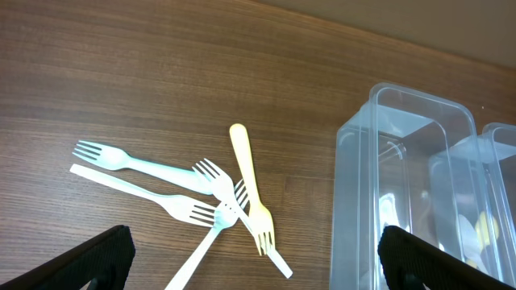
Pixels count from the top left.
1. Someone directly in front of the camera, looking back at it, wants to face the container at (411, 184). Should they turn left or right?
Left
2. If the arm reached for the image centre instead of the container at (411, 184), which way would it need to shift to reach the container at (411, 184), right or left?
Right
